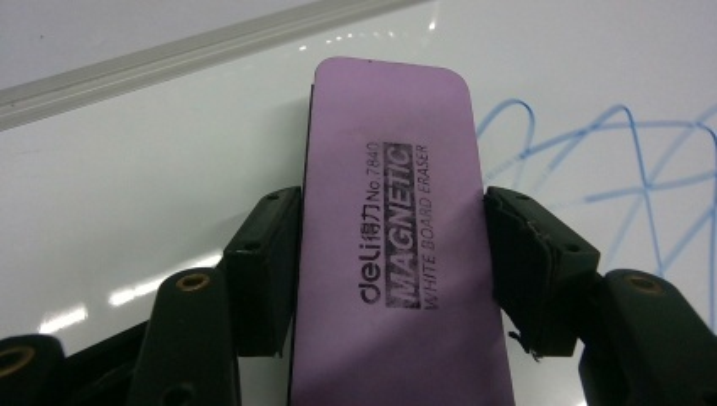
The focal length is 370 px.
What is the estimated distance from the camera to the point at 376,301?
0.261ft

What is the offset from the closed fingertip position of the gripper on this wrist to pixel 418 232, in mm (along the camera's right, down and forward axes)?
(5, -1, -27)

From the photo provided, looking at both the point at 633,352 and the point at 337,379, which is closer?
the point at 633,352

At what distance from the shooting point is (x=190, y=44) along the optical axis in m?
0.153

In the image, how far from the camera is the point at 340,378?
7.3cm

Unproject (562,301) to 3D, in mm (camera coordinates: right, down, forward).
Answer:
(38, 19, 69)

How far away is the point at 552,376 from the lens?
0.112 metres

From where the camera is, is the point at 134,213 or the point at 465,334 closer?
the point at 465,334

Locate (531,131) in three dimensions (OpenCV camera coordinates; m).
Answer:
(0.071, -0.030, 0.150)

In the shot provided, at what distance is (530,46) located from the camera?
169 mm

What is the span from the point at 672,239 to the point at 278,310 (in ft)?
0.480

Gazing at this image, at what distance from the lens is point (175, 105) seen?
0.141 m

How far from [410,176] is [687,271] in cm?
11.6

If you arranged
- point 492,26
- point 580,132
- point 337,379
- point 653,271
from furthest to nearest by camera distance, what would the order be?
point 492,26 → point 580,132 → point 653,271 → point 337,379

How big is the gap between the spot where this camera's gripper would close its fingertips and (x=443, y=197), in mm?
26

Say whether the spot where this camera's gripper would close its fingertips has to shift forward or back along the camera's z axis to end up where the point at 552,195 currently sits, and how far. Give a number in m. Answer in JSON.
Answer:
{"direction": "forward", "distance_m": 0.025}

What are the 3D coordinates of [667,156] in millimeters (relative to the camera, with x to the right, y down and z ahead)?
(127, -19, 150)

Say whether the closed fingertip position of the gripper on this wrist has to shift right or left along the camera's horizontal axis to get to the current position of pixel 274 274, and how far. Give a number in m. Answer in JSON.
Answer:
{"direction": "left", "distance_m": 0.026}

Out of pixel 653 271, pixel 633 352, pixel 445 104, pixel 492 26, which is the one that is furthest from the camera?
pixel 492 26

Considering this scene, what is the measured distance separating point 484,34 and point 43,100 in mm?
184

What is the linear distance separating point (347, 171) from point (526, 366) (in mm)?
83

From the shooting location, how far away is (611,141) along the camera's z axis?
0.496ft

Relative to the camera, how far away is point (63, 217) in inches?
4.75

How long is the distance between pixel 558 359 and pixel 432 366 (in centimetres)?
6.1

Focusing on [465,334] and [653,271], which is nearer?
[465,334]

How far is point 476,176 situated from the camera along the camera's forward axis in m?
0.095
